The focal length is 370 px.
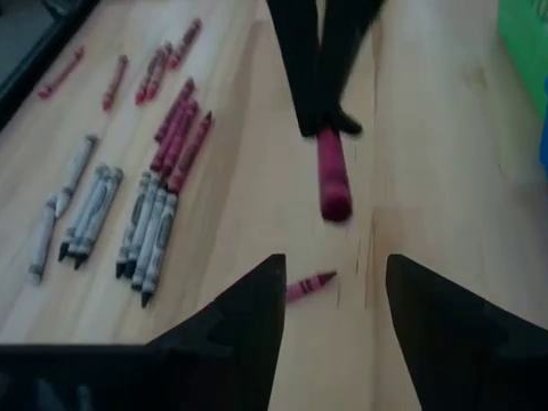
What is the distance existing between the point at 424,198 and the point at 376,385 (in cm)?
12.5

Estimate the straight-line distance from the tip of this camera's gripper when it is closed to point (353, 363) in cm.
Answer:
11.7

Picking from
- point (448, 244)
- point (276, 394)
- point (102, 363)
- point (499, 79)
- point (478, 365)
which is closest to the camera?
point (102, 363)

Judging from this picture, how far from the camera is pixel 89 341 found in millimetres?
250

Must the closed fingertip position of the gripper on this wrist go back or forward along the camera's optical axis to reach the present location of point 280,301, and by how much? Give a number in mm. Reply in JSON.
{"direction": "back", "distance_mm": 19}

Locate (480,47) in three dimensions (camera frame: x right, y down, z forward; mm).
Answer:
(185, -143, 316)

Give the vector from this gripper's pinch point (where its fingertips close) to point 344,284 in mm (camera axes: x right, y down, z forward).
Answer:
(23, 29, 119)

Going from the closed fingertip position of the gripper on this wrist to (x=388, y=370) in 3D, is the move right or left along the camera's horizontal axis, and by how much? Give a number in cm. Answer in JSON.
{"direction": "right", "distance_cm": 4.2}

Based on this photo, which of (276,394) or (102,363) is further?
(276,394)

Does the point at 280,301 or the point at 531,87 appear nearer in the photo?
the point at 280,301

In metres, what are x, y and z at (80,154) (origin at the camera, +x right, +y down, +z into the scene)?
(-0.174, -0.046, 0.351)

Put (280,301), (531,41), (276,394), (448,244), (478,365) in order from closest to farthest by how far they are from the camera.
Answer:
(478,365) → (280,301) → (276,394) → (448,244) → (531,41)

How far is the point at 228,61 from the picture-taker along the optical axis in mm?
394

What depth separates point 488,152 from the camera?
0.254 m

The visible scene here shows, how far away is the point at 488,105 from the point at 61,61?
0.481 m

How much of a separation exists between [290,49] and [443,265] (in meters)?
0.163

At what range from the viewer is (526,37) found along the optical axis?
25.5 cm

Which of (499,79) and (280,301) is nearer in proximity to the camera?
(280,301)

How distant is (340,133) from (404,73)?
0.235 m

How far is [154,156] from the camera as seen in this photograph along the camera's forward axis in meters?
0.325

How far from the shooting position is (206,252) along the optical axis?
26.6 centimetres

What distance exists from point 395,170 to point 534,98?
0.406 ft

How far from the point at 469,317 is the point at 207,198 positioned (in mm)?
248

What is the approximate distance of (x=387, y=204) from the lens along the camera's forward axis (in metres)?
0.251

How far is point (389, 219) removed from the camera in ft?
0.802

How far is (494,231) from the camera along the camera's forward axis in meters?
0.221

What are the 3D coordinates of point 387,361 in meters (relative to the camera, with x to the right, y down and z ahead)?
(0.062, 0.085, 0.196)
